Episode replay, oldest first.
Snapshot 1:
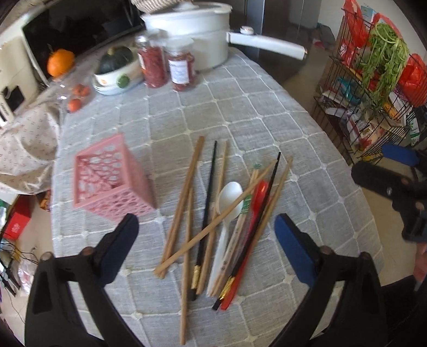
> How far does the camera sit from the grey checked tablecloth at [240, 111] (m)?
0.317m.
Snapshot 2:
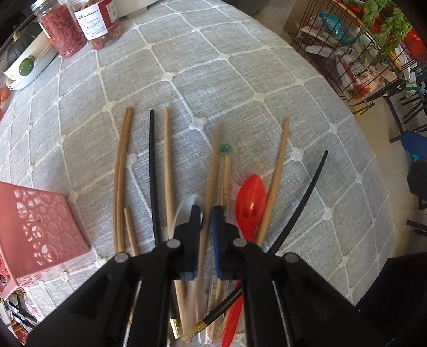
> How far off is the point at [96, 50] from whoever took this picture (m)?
0.154m.
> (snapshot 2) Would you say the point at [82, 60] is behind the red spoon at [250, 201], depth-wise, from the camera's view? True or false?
True.
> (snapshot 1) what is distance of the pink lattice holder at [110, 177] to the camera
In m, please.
0.217m.
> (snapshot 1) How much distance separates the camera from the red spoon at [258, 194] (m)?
0.231m.
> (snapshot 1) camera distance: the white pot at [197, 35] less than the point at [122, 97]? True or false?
True.
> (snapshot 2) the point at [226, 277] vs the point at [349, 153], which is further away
The point at [349, 153].
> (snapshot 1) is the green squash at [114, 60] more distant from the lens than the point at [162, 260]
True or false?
True.
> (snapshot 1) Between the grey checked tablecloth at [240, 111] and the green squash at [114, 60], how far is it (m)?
0.337m.
